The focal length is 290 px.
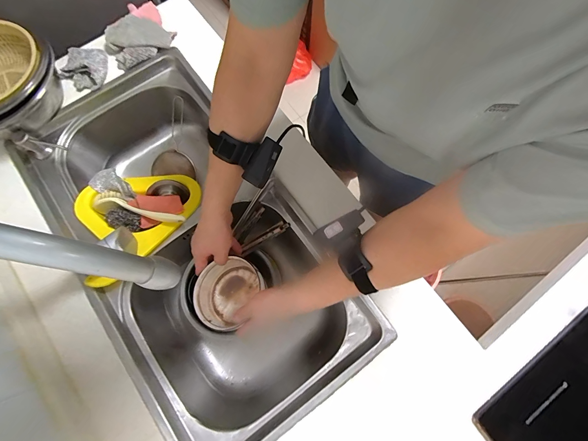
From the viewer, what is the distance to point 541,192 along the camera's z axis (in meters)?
0.206

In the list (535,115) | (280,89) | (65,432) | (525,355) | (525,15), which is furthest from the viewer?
(525,355)

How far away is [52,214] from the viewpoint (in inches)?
22.41

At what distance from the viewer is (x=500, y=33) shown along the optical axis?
172 millimetres

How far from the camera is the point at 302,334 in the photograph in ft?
2.124

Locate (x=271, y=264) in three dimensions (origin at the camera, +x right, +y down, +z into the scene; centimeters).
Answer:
(-5.0, 9.9, 65.6)

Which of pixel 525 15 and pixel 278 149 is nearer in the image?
pixel 525 15

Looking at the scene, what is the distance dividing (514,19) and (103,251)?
1.035 ft

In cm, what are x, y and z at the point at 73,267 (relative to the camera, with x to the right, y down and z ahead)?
(-16.5, 3.5, 22.0)

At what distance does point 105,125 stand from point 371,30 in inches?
25.03

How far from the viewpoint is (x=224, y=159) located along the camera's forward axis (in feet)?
1.361

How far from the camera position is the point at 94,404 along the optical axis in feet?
1.527

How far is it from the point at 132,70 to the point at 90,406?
639 mm

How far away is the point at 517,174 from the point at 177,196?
1.791 ft

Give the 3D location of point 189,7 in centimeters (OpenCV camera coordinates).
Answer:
(-24.5, -49.8, 68.4)

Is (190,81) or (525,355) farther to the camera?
(190,81)

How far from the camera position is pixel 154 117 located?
2.384 feet

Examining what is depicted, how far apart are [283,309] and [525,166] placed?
1.016ft

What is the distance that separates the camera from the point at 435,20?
0.651ft

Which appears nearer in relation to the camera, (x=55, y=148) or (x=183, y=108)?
(x=55, y=148)

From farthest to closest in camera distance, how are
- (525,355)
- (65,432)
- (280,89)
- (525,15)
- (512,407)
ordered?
(512,407) → (525,355) → (65,432) → (280,89) → (525,15)

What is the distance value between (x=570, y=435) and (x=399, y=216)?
1.755 feet

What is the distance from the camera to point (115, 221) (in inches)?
21.83
